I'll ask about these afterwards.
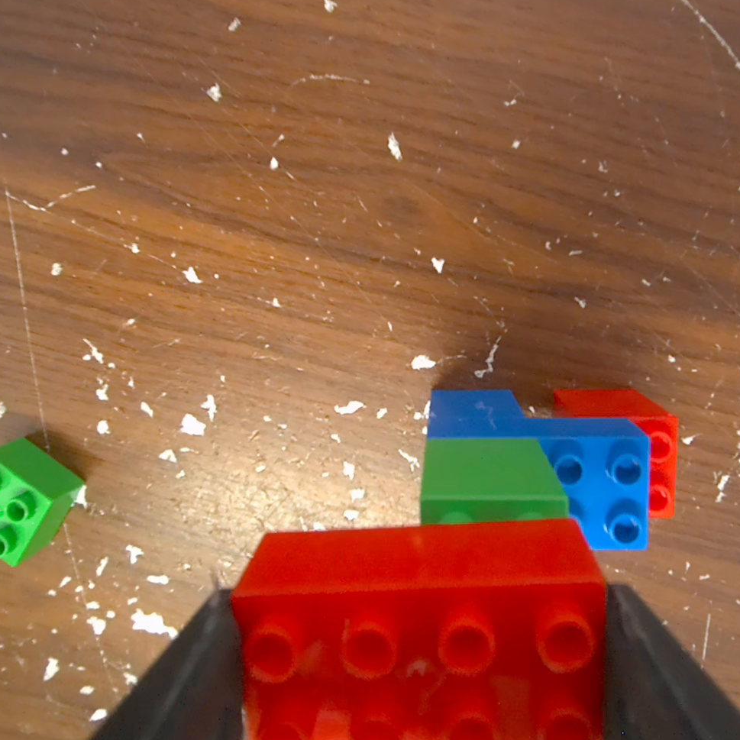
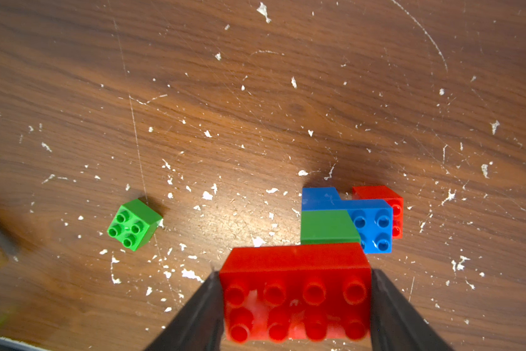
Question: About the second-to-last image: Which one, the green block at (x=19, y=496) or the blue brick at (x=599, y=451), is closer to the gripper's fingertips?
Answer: the blue brick

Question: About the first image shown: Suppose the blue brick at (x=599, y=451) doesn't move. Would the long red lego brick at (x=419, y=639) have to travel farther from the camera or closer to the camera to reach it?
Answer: farther

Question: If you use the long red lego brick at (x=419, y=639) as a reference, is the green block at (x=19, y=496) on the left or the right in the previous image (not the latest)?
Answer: left

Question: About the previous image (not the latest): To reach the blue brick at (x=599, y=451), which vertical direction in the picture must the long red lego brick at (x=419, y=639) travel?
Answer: up

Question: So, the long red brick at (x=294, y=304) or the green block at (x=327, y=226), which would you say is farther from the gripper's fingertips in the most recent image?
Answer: the green block

